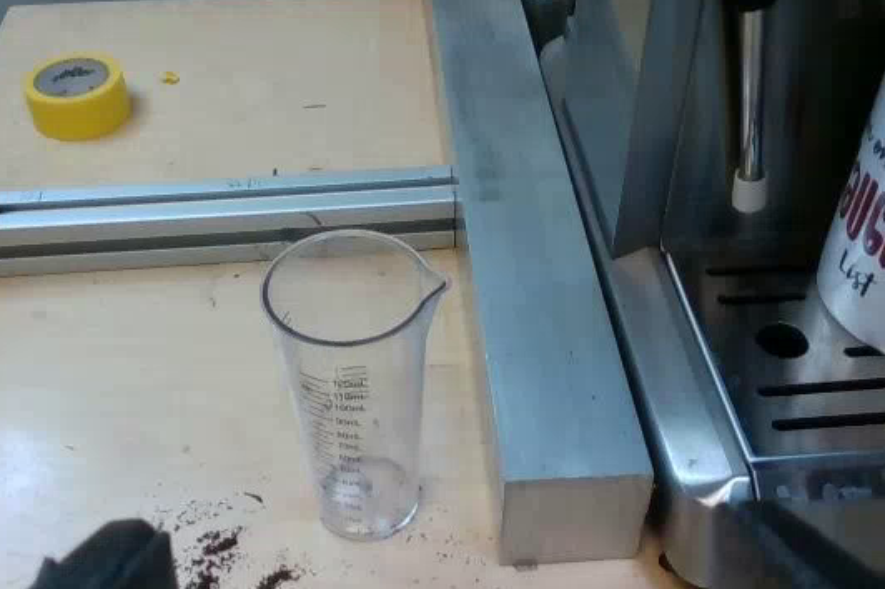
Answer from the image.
Query: Sweeping your eyes across this photo in one direction, from which side, right or left, should you start so that the yellow tape roll is seen before the white mug?
Result: left
Query: With a barrier placed midway between the white mug and the yellow tape roll, which side of it in the image, right or left, would the arm reach to grab the white mug?
Result: right
Query: If a printer prints this photo starting from its bottom edge, which of the white mug or the yellow tape roll gets printed first?
Result: the white mug
Query: If you pan a magnifier downward starting at the photo's top edge, which of the white mug or the yellow tape roll does it pass over first?
Result: the yellow tape roll
Query: With equal real widths, which would appear narrower in the image: the yellow tape roll or the white mug?
Result: the yellow tape roll
